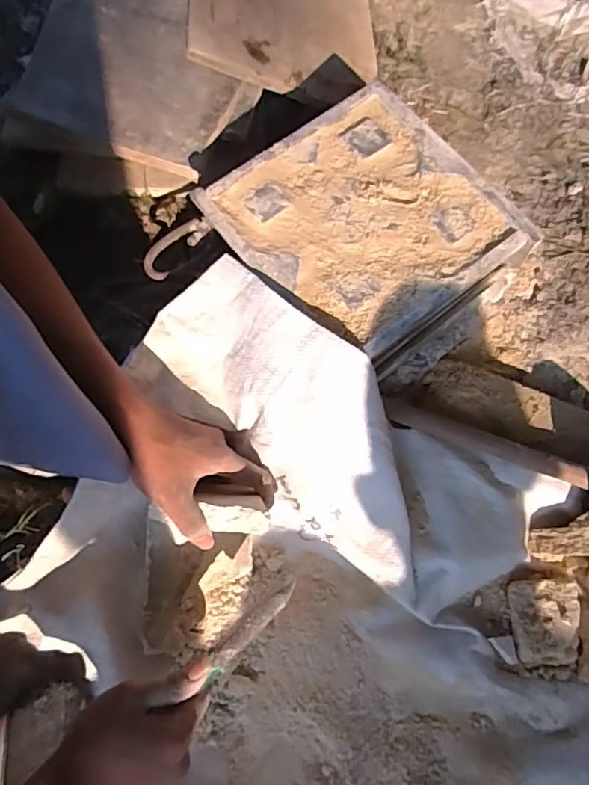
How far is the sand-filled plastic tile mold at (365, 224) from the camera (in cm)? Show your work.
Endpoints: (279, 140), (449, 310)
Real span ≈ 22.3 cm
Span in pixels = √((449 - 279)² + (310 - 140)²) = 240 px
Focal length ≈ 510 px
Distance from the camera = focal length × real span / span in pixels = 510 × 22.3 / 240 = 47.4 cm
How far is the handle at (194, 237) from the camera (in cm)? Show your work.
Endpoints: (204, 217), (147, 275)
Real span ≈ 8.4 cm
Span in pixels = √((204 - 147)² + (275 - 217)²) = 81 px
Distance from the camera = focal length × real span / span in pixels = 510 × 8.4 / 81 = 52.9 cm
